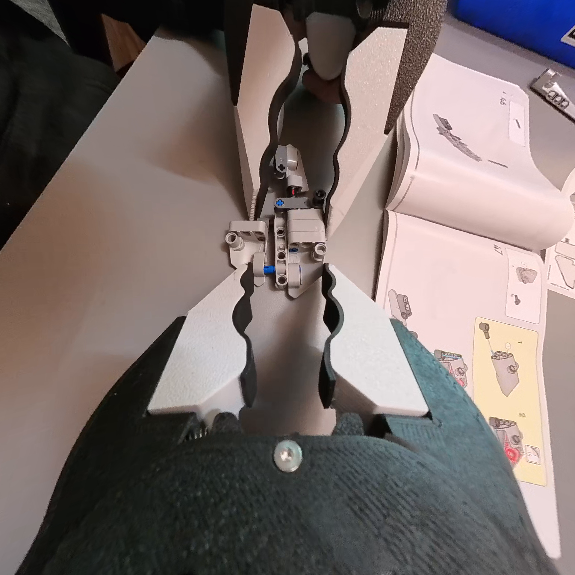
- deeper of the point at x=517, y=107 and the point at x=137, y=173: the point at x=517, y=107
- nearest pick (the point at x=356, y=168, the point at x=156, y=413): the point at x=156, y=413
- camera-nearest of the point at x=57, y=219 and the point at x=426, y=2: the point at x=426, y=2
- distance from camera to the point at x=549, y=446: 155 mm
- range the point at x=549, y=446 to the point at x=156, y=413: 233 mm
- real distance the point at x=517, y=107 to the point at x=426, y=2: 222 mm
